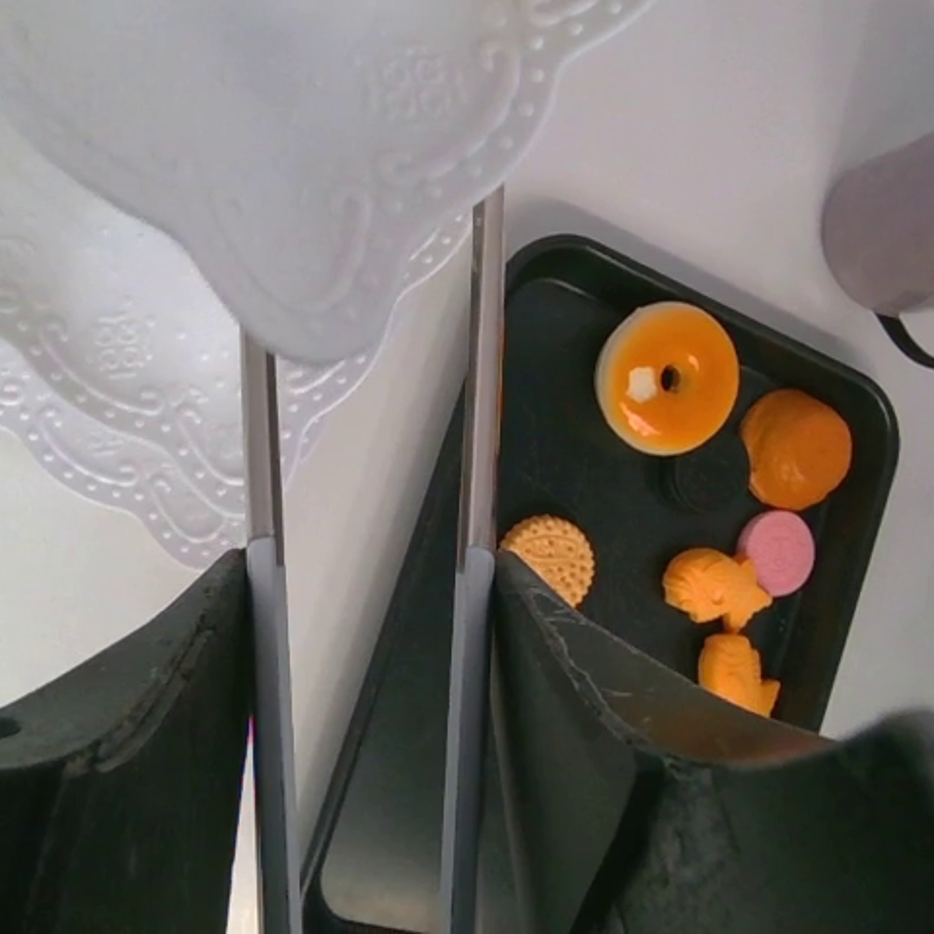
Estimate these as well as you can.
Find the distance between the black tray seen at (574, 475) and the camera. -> 0.404 m.
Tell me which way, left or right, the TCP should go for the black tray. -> Right.
